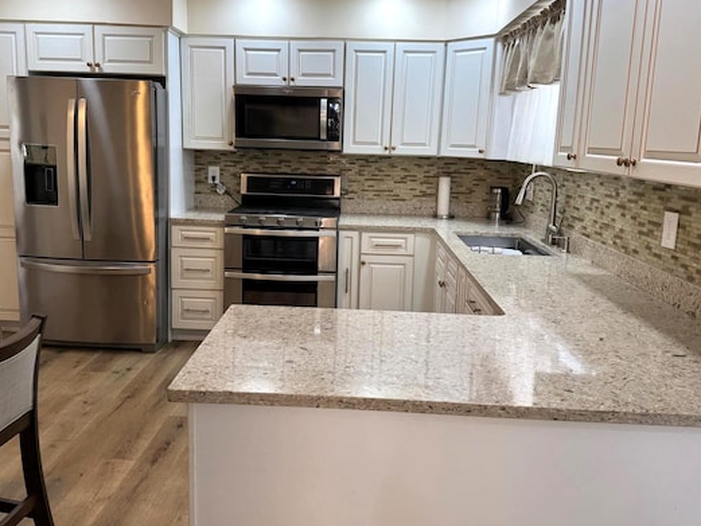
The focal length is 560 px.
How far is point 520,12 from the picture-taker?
291cm

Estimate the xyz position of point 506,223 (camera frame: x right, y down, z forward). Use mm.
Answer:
(1076, -273, 3878)

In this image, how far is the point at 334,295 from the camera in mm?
3701

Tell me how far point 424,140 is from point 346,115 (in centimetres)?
56

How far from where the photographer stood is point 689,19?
1.38 metres

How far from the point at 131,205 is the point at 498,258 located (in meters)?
2.21

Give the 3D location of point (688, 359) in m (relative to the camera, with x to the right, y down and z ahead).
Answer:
(0.85, 0.24, 1.44)

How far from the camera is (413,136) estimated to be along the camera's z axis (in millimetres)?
3797

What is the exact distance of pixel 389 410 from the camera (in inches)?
46.3

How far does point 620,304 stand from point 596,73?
803 millimetres

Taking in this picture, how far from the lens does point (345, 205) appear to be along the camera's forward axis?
13.7ft

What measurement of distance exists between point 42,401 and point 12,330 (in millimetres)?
1227

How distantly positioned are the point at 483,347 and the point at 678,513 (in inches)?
20.7

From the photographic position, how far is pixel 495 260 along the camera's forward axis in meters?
2.65

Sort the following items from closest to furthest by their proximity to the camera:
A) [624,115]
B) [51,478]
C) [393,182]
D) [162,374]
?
1. [624,115]
2. [51,478]
3. [162,374]
4. [393,182]

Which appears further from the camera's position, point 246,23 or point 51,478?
point 246,23

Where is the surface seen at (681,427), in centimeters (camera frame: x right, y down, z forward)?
(67, 33, 118)

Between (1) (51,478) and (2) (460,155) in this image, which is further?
(2) (460,155)

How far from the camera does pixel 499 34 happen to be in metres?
3.42

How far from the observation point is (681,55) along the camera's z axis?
55.9 inches

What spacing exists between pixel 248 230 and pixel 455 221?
1.45 m

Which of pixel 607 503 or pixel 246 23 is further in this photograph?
pixel 246 23

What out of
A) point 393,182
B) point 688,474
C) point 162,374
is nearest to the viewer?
point 688,474
